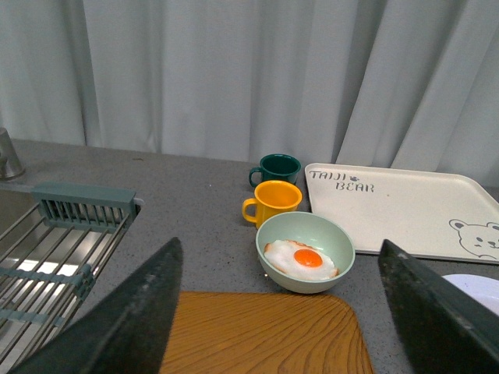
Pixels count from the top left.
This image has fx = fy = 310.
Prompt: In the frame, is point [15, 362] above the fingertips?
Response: no

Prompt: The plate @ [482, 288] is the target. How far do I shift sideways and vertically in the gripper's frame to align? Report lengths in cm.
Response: 29.6 cm right, 24.6 cm down

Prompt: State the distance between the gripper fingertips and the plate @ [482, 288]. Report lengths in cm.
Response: 43.7 cm

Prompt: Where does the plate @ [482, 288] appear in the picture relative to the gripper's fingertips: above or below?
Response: below

